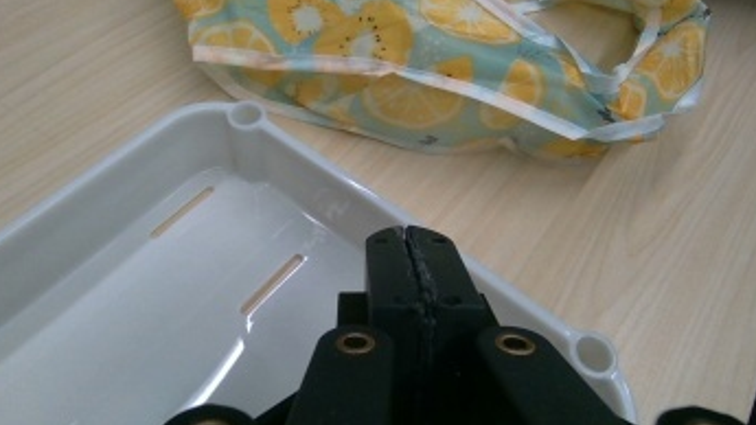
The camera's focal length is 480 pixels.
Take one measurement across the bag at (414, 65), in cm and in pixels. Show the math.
Physical size ≈ 25.9 cm
Opposite edges: (200, 65), (704, 65)
Size in pixels = 704 - 200 = 504 px
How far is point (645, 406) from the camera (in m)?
0.191
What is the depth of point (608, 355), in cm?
15.9
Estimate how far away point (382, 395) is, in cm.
6.1
